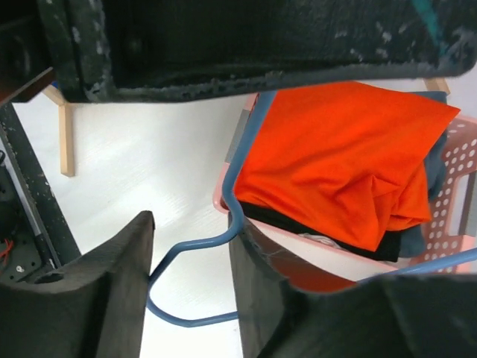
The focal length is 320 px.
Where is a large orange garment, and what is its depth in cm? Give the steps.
Position in the image: (334, 171)
Opposite edges: (322, 232), (372, 86)
Size in the image = sqrt((372 - 322)^2 + (232 - 86)^2) = 154 px
Physical size: about 18.5 cm
Depth = focal length * physical size / size in the image = 320 * 18.5 / 154 = 38.4 cm
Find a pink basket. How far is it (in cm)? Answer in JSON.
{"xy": [468, 145], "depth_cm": 40.3}
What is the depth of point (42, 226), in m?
0.536
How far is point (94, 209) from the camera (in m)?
0.524
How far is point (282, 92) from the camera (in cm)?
43.0
